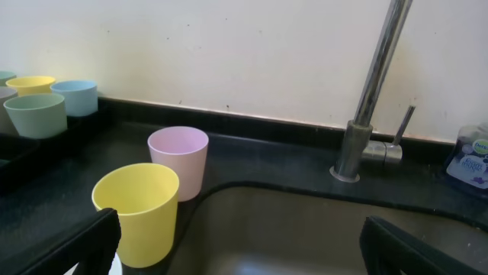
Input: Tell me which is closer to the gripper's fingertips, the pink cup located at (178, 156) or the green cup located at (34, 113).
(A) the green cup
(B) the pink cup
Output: (B)
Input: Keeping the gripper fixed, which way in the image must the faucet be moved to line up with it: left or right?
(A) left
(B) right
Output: (A)
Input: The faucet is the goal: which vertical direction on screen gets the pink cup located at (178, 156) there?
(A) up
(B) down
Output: (A)
